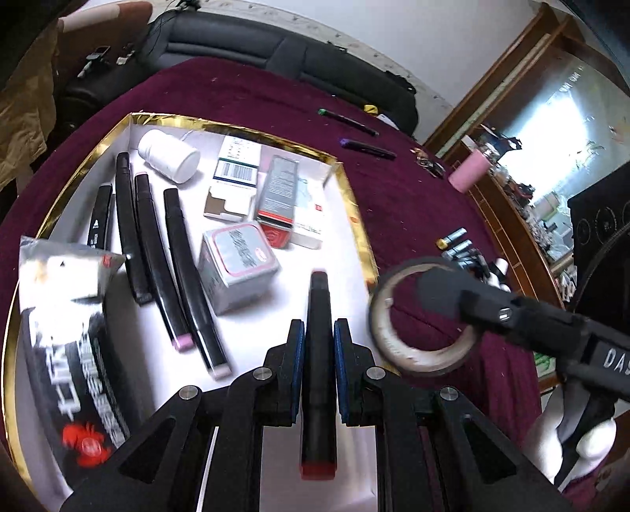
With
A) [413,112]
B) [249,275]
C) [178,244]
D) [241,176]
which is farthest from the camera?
[413,112]

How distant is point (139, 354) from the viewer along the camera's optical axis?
0.338ft

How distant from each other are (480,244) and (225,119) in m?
0.57

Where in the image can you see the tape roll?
(394, 347)

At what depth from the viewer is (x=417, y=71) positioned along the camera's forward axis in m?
1.16

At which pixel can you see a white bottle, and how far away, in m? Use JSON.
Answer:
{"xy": [169, 156], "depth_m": 0.151}

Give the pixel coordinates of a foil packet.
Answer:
[67, 276]

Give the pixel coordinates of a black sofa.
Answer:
(276, 47)

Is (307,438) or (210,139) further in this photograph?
(210,139)

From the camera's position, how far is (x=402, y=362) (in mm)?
122

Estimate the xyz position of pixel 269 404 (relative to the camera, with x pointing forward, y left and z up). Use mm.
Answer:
(69, 15, -45)

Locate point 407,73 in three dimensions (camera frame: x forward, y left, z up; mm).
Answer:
(1182, -638, 1345)

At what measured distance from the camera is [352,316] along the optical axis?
0.19 meters

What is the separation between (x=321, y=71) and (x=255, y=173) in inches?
51.96

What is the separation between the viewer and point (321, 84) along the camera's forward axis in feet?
3.53

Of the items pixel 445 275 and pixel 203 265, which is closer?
pixel 445 275

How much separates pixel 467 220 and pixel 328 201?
44.9 cm

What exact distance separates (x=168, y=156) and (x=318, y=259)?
154 millimetres

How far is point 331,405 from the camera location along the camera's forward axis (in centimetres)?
9.0

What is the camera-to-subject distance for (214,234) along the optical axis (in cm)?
11.6

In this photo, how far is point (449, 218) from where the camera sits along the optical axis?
0.43 m

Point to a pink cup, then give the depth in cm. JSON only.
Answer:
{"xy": [469, 173], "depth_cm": 54.6}

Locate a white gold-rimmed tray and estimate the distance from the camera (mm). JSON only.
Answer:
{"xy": [236, 128], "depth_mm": 191}
